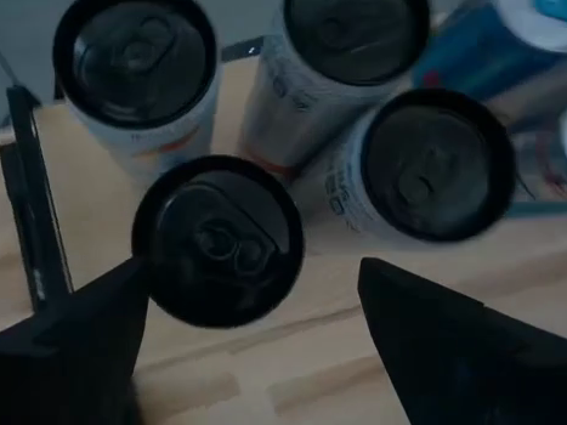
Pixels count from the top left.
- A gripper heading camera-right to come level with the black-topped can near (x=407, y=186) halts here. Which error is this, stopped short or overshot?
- Stopped short.
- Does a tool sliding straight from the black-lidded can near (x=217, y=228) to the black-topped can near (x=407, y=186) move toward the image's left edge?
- No.
